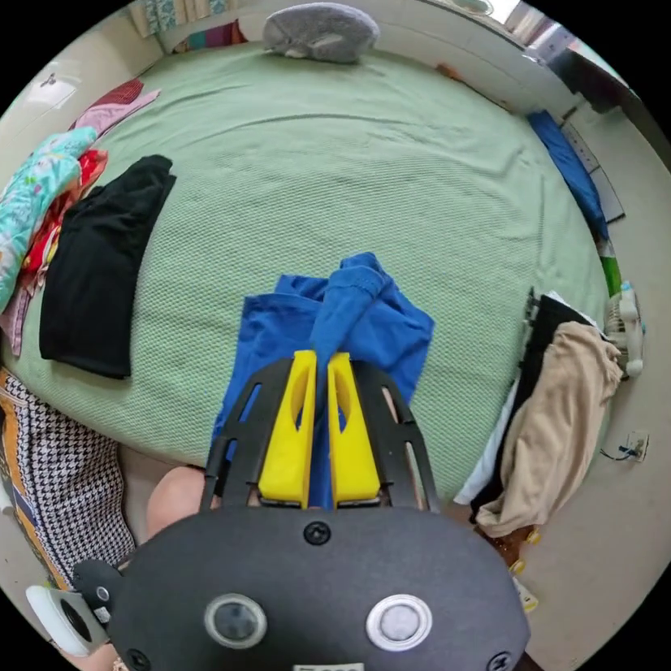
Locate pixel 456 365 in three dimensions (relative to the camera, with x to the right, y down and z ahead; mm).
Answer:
(190, 42, 323)

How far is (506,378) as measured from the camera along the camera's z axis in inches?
13.07

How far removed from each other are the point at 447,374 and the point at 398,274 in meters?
0.169

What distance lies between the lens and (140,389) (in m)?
0.283

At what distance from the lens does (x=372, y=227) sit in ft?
1.138

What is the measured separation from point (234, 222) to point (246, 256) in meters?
0.069

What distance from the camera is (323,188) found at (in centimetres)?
34.7

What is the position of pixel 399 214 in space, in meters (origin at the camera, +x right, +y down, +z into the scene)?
(0.110, -0.212, 0.360)

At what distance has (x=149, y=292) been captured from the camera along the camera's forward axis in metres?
0.292

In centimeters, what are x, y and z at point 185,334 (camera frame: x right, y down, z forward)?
(-22.4, -0.7, 29.7)

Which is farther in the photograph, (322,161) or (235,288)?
(322,161)

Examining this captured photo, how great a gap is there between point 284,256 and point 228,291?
0.319ft

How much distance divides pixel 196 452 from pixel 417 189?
1.941ft

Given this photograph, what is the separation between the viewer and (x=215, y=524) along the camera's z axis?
38 millimetres

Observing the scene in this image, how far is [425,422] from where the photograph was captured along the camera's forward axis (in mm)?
309

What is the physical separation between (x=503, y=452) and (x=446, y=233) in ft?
1.234

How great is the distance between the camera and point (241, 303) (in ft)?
1.016

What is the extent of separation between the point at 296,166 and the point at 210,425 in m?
0.457

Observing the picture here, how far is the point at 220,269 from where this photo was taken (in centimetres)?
31.2

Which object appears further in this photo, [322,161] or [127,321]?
[322,161]
